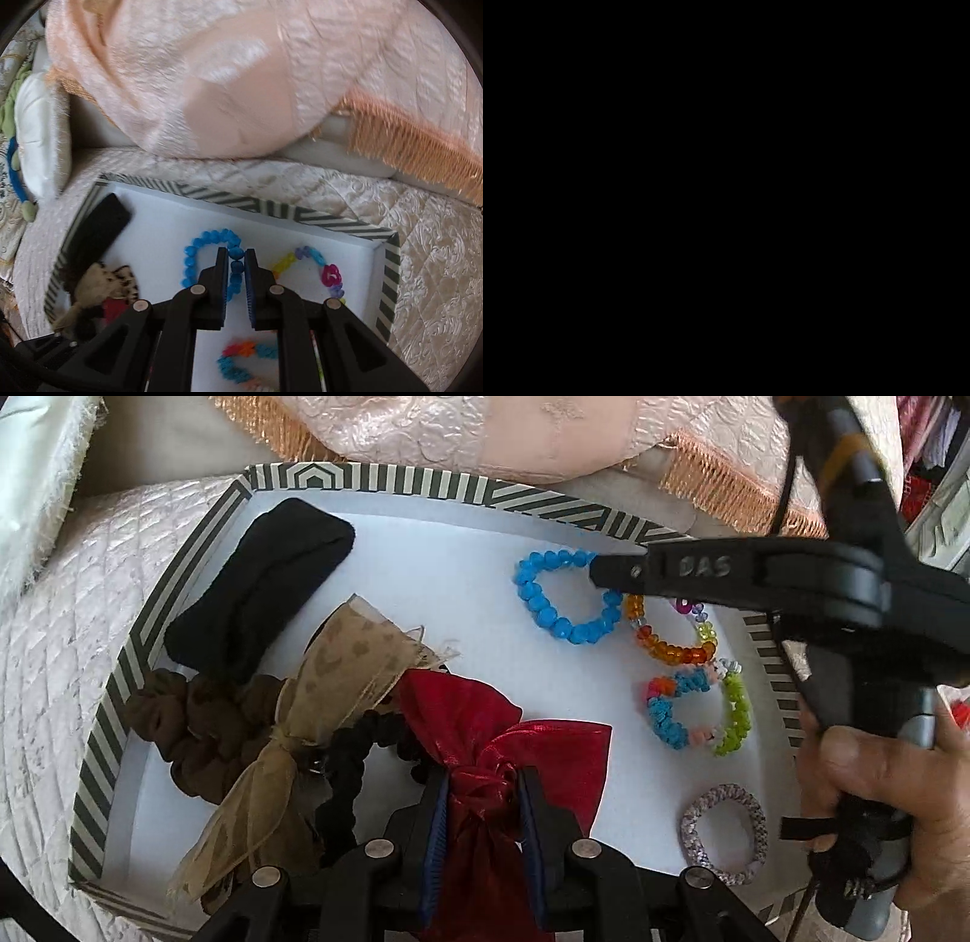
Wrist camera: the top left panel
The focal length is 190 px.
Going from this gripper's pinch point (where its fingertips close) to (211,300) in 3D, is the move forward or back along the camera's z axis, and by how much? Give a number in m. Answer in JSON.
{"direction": "back", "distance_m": 0.053}

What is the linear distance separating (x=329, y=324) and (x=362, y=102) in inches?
5.45

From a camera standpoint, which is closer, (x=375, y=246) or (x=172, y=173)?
(x=375, y=246)

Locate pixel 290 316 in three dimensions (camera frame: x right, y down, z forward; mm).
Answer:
(22, 43, 61)

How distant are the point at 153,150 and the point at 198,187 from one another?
119mm

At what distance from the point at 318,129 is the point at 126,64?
0.782 ft

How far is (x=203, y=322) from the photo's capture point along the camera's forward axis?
67 mm

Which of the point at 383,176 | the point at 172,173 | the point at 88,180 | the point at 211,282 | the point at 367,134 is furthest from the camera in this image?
the point at 88,180

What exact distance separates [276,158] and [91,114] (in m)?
0.40

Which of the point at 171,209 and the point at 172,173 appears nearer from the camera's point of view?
the point at 171,209

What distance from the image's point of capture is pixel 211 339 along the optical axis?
11.5 cm

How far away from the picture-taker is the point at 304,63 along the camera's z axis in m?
0.08

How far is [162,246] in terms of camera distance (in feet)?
0.55

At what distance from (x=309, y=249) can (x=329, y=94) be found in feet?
0.36

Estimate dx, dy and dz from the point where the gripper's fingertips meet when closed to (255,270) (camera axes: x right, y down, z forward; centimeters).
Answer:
(1.1, -0.1, -3.3)

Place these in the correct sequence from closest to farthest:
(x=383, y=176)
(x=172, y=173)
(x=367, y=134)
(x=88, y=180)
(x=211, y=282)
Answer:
(x=211, y=282), (x=367, y=134), (x=383, y=176), (x=172, y=173), (x=88, y=180)

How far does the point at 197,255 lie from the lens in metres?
0.15

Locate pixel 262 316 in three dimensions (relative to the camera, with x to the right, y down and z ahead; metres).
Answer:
(0.012, 0.047, 0.068)

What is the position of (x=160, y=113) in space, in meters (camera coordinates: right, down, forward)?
(-0.085, -0.106, 0.182)

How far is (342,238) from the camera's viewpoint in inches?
4.90

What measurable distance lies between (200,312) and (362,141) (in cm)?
16.5

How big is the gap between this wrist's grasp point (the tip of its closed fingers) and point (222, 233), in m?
0.03

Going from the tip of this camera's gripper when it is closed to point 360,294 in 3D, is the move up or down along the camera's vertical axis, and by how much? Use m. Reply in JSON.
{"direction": "down", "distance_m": 0.031}

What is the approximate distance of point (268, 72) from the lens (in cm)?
9.9

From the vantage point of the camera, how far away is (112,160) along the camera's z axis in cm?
32.0

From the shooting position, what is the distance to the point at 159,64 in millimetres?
142
